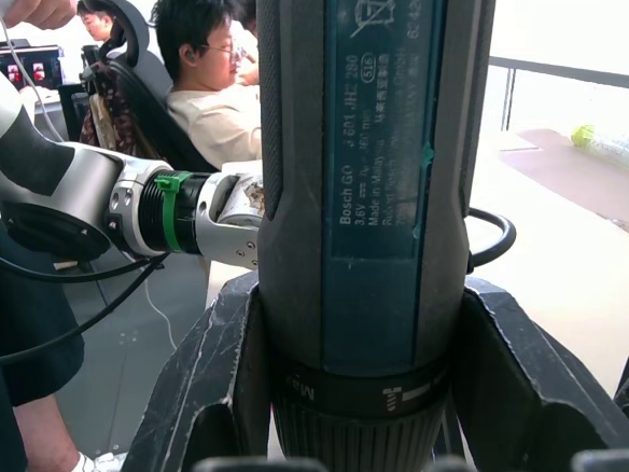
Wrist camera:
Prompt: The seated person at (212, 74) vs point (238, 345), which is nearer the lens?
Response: point (238, 345)

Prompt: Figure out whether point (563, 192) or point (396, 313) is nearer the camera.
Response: point (396, 313)

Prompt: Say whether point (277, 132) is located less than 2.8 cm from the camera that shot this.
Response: Nope.

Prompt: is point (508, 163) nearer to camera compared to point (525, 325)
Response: Nope.

